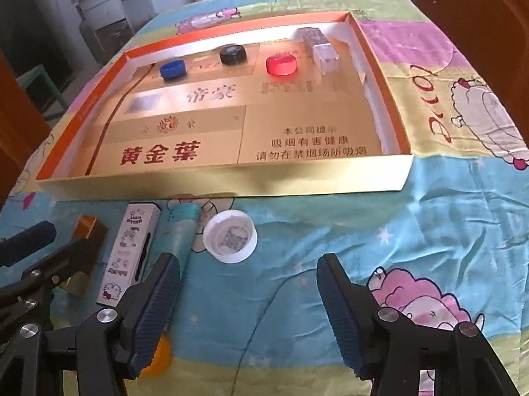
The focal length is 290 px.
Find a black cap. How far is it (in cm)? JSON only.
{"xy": [233, 54], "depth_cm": 29.1}
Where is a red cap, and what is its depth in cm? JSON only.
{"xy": [281, 65], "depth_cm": 25.0}
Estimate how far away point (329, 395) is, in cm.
10.5
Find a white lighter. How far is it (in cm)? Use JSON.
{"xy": [126, 256], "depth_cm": 16.9}
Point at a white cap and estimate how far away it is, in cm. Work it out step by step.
Location: (230, 238)
Endpoints: (203, 245), (255, 228)
Span in the image = √((255 - 203)² + (245 - 228)²) = 55 px
Real span ≈ 3.2 cm
Depth = focal length × real span / span in the image = 290 × 3.2 / 55 = 16.9 cm
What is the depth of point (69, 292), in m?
0.17
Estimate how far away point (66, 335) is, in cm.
6.4
